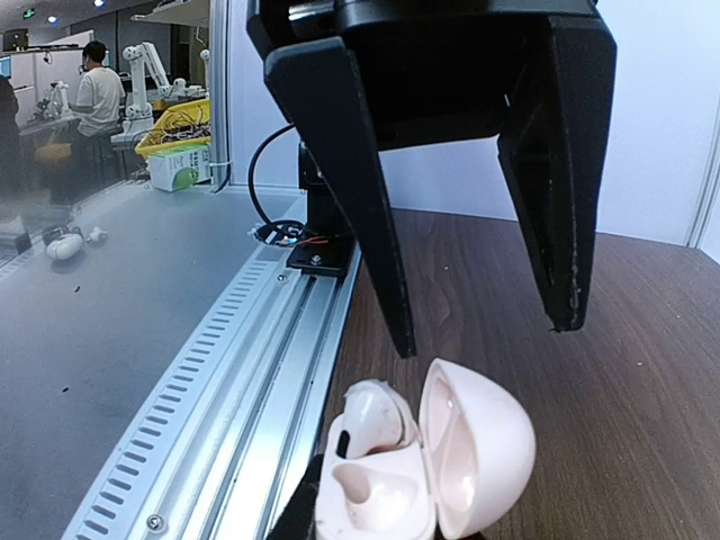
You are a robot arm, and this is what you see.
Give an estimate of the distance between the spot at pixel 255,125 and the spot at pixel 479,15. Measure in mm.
642 mm

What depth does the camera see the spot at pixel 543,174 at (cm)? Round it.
11 cm

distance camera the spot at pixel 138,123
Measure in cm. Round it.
104 cm

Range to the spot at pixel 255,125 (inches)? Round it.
25 in

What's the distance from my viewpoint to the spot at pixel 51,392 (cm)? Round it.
22 cm

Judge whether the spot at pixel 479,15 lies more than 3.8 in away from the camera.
no

